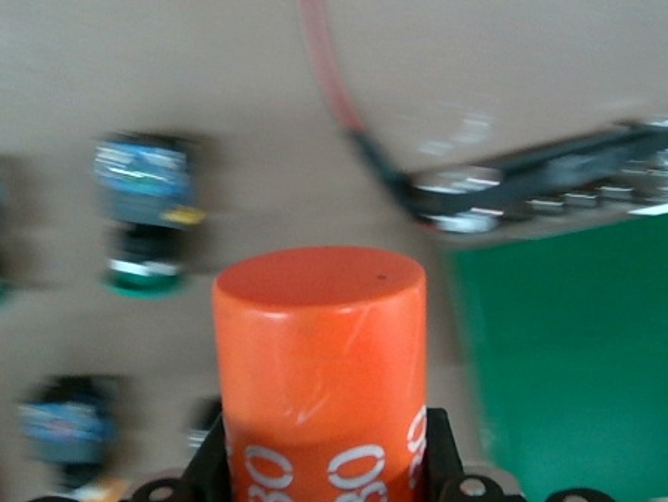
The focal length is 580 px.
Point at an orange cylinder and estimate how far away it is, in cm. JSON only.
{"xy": [322, 325], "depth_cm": 10.7}
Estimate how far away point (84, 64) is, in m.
0.28
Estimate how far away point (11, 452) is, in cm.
35.6
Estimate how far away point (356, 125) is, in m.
0.29
